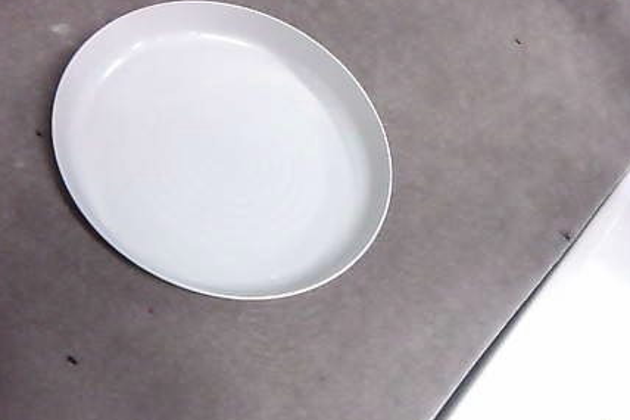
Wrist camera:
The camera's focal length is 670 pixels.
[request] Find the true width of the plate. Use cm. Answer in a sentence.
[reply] For the plate, the width is 18.7cm.
